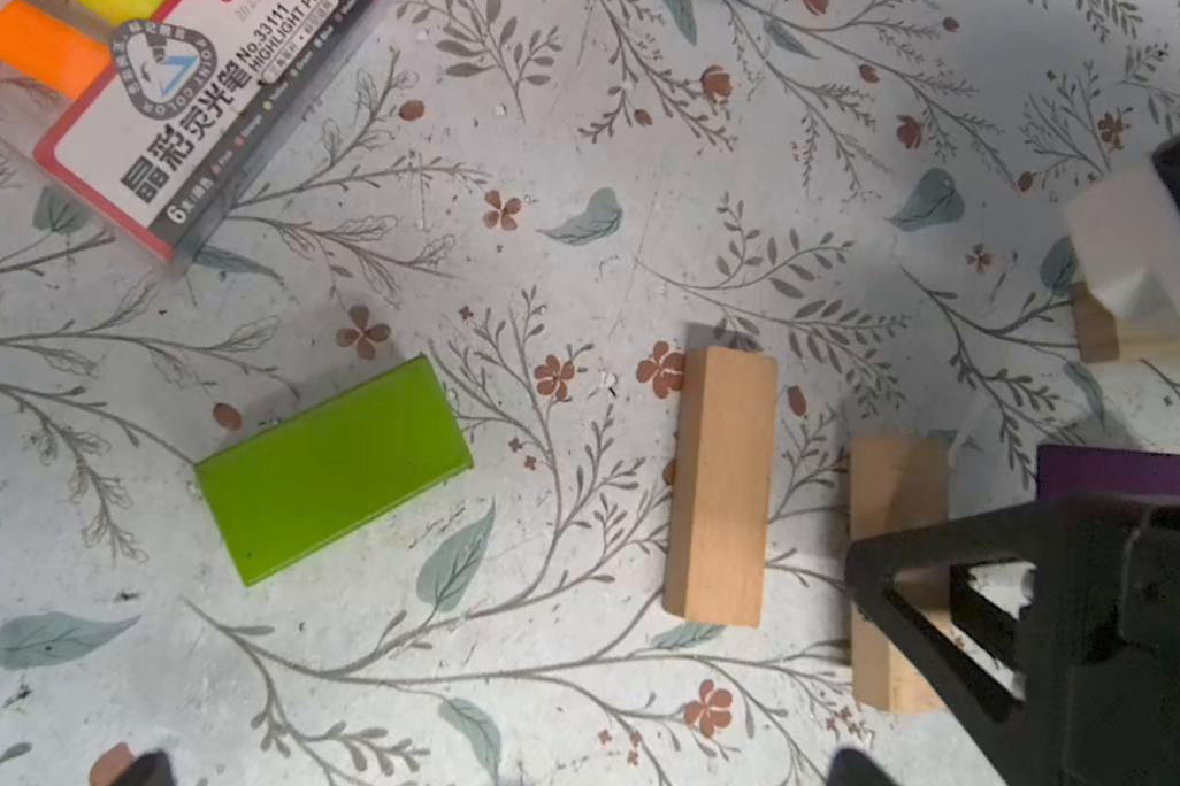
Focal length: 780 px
<question>Length of the lime-green block at [324, 472] (longest side)?</question>
<answer>0.060 meters</answer>
<question>check: width of the pale wood block at [730, 386] < 0.05 meters?</question>
<answer>yep</answer>
<question>How wide should I open the fingers to get around the lime-green block at [324, 472]?</question>
<answer>0.029 meters</answer>
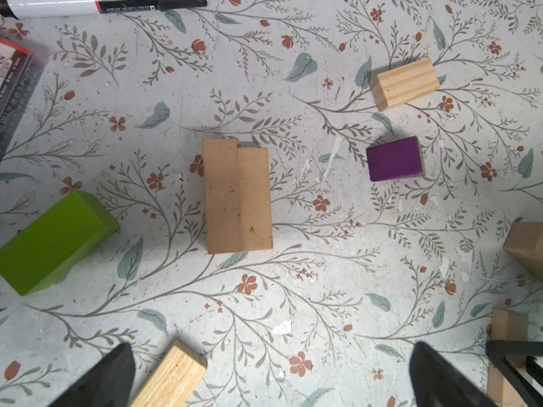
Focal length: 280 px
<question>check: width of the purple block at [396, 157] < 0.062 meters?</question>
<answer>yep</answer>
